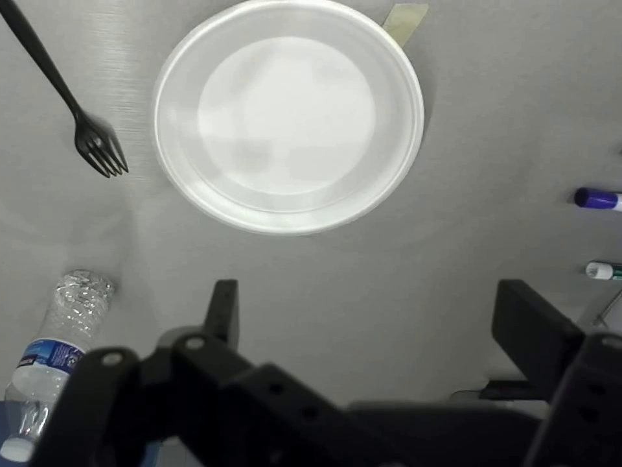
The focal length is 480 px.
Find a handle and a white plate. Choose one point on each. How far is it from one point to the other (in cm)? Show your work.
Handle: pixel (38, 50), depth ≈ 37.7 cm
White plate: pixel (288, 104), depth ≈ 39.8 cm
Offset in the image plane ≈ 20.2 cm
Depth offset = 39.8 - 37.7 = 2.1 cm
Straight-line distance = √(offset in the image plane² + depth offset²) = √(20.2² + 2.1²) = 20.3 cm
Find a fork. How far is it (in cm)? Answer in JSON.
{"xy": [96, 138], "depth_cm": 42.1}
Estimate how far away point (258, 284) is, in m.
0.560
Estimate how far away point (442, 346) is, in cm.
63.7
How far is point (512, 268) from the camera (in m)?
0.534
